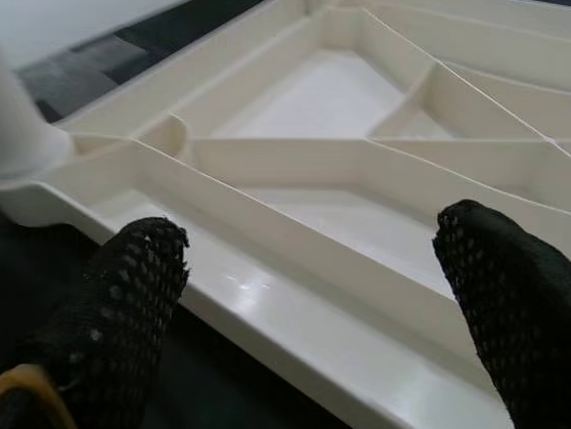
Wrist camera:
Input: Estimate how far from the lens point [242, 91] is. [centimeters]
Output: ~29.2 cm
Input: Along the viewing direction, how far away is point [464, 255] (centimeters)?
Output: ~8.7 cm
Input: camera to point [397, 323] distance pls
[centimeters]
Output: ~16.4 cm
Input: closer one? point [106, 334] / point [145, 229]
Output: point [106, 334]
